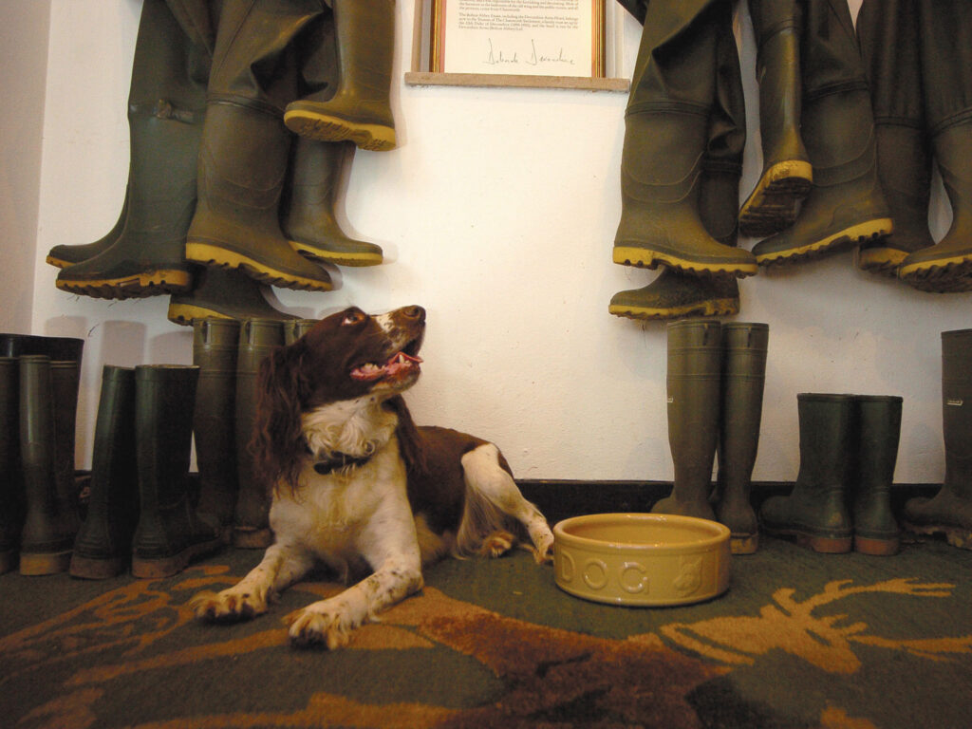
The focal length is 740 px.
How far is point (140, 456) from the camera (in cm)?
102.8
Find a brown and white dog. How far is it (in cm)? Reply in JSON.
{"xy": [366, 478], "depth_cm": 101.7}
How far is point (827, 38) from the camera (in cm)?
132.1
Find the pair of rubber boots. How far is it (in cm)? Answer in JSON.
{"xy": [233, 420], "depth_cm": 121.9}
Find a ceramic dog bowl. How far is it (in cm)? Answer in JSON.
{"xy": [643, 558], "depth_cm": 89.3}
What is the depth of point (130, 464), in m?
1.05
